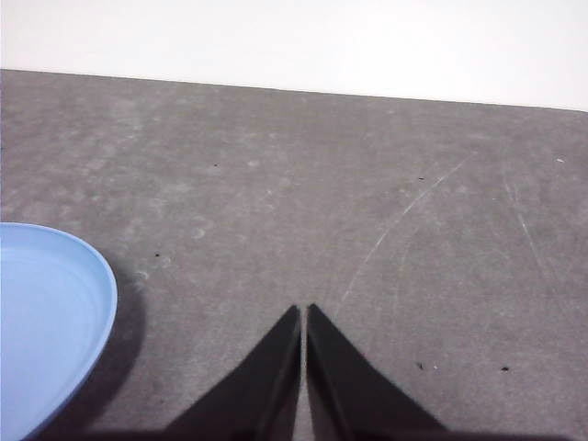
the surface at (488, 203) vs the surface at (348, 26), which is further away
The surface at (348, 26)

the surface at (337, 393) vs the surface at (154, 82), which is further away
The surface at (154, 82)

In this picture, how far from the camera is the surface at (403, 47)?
64.2 cm

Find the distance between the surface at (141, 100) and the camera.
59.9 cm

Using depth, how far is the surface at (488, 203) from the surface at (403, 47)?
33.4 cm

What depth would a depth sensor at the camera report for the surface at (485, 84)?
67.2 cm

